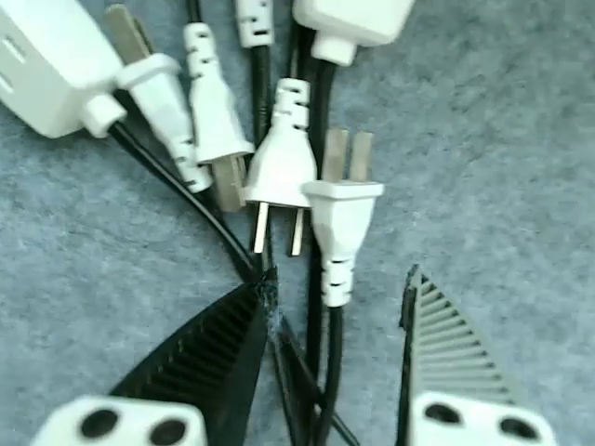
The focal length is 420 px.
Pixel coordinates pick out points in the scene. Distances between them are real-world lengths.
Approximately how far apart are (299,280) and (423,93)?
2.80 inches

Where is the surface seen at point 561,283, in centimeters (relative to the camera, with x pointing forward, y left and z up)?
(14.1, -8.8, -2.0)

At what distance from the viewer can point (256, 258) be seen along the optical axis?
13.4cm

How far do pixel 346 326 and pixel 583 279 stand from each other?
8.0cm

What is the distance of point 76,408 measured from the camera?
0.239 ft

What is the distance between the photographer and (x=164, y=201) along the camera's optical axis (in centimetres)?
13.7

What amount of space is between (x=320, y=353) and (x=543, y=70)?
114mm

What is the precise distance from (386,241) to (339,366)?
0.146 ft

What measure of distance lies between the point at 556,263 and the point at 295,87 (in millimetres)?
102

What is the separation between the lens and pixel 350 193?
0.385 ft

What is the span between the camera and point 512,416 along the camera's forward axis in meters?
0.074

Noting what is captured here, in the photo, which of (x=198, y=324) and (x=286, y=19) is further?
(x=286, y=19)

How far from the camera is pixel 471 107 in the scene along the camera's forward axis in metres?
0.130

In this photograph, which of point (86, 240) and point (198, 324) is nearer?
point (198, 324)

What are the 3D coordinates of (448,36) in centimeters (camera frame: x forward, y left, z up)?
(12.6, -4.5, 5.6)

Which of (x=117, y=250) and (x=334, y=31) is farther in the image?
(x=117, y=250)

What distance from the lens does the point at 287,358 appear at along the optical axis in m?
0.140

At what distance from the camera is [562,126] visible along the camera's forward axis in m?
0.131

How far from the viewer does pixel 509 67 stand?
0.128m

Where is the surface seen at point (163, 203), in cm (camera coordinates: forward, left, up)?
(13.7, 4.4, 0.7)
